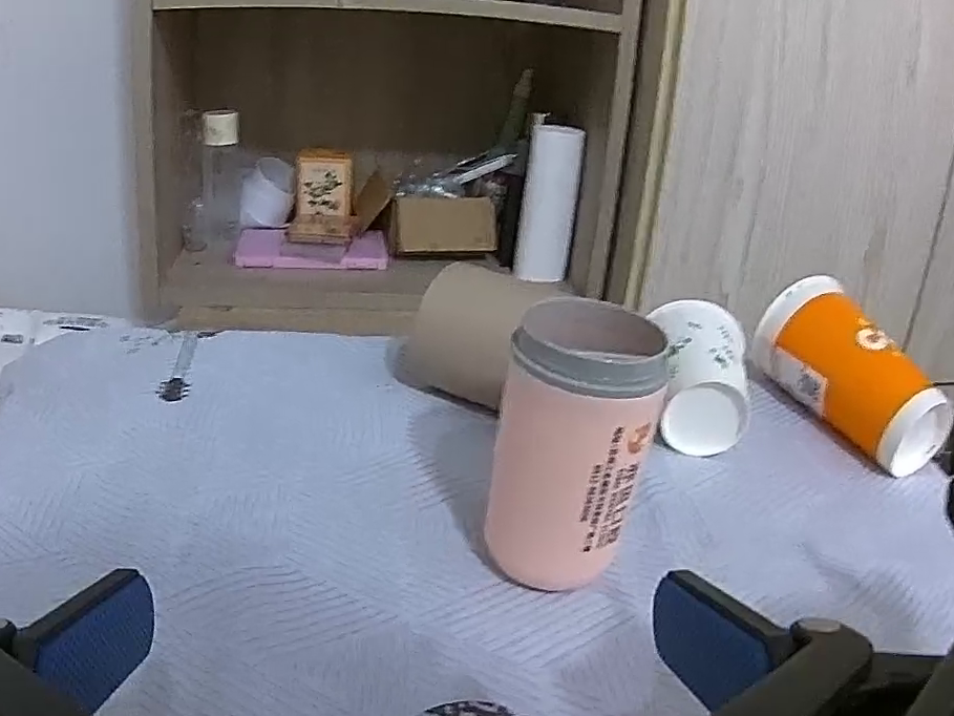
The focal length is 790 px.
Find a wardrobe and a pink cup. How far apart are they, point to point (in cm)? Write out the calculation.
Wardrobe: at (848, 122), depth ≈ 68.0 cm
Pink cup: at (586, 374), depth ≈ 26.7 cm
Gap in the image plane ≈ 49.1 cm
Depth gap = 68.0 - 26.7 = 41.3 cm
Total distance = sqrt(gap in the image plane^2 + depth gap^2) = sqrt(49.1^2 + 41.3^2) = 64.2 cm
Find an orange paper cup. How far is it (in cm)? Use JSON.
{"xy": [819, 345], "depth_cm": 45.4}
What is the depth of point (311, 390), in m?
0.464
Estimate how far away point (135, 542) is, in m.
0.334
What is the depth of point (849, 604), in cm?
31.9
